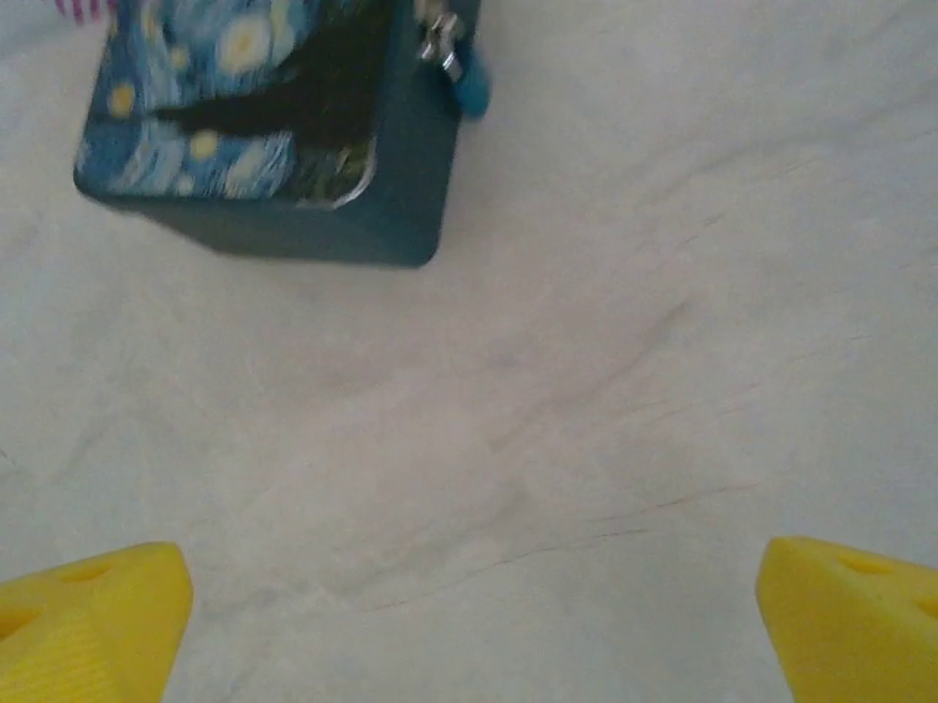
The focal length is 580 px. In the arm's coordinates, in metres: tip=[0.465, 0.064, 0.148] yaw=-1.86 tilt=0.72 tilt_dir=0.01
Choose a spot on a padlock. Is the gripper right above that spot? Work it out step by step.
Padlock: pixel (468, 85)
Spot straight below the gripper: (559, 519)
Offset right in the image ≈ -0.027 m
Offset up in the image ≈ 0.178 m
Image right, in the arm's axes = (cos(yaw), sin(yaw)) = (cos(-1.86), sin(-1.86)) = (-0.285, -0.958)
Image up, in the arm's axes = (-sin(yaw), cos(yaw)) = (0.958, -0.285)
Move = offset right · image right + offset up · image up = -0.027 · (-0.285, -0.958) + 0.178 · (0.958, -0.285) = (0.178, -0.025) m
Goal = tip + move = (0.465, 0.064) + (0.178, -0.025) = (0.643, 0.039) m
Length of the move = √(0.178² + (-0.025)²) = 0.180 m
Lined up (within 0.02 m)? 0.180 ≥ 0.02, so no
